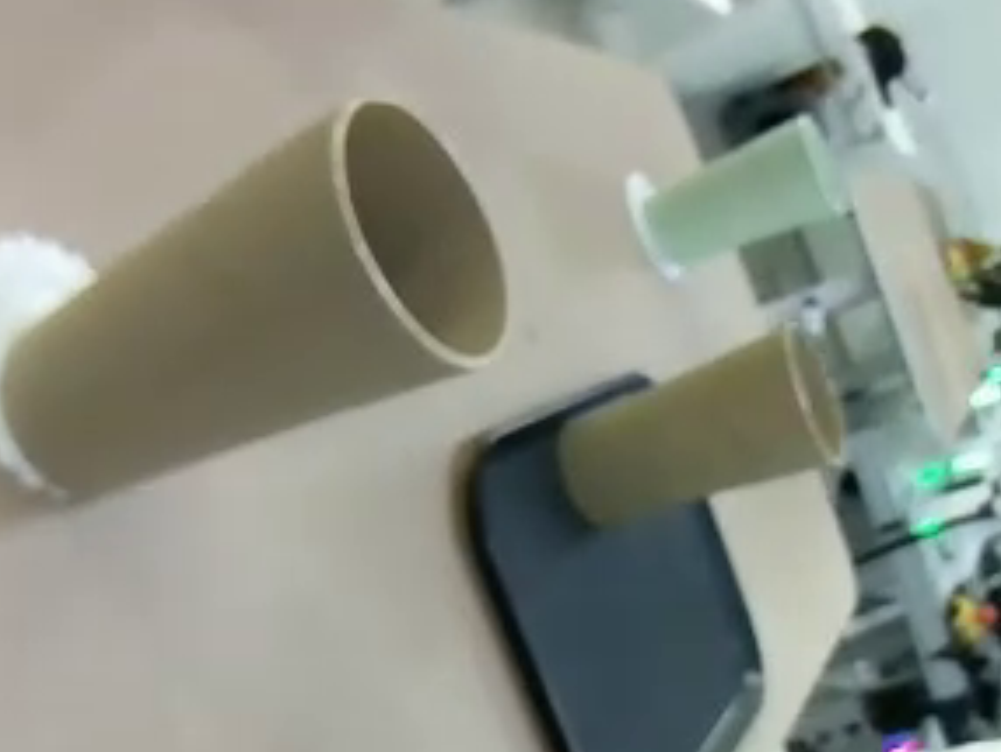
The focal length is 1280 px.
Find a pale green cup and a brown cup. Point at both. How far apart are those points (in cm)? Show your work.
Pale green cup: at (778, 183), depth ≈ 99.3 cm
Brown cup: at (334, 281), depth ≈ 32.7 cm
Difference in the image plane ≈ 28.8 cm
Depth difference = 99.3 - 32.7 = 66.6 cm
Total distance = sqrt(difference in the image plane^2 + depth difference^2) = sqrt(28.8^2 + 66.6^2) = 72.6 cm
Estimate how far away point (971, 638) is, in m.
2.521
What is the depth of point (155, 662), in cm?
42.9
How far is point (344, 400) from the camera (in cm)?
36.9
